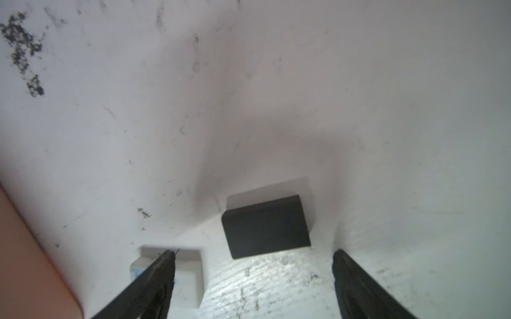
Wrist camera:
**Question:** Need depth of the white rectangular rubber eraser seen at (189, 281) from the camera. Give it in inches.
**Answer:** 5 inches

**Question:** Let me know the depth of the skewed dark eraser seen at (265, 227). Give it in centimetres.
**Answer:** 10 centimetres

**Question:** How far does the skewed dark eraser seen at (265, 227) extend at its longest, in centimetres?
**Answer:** 4 centimetres

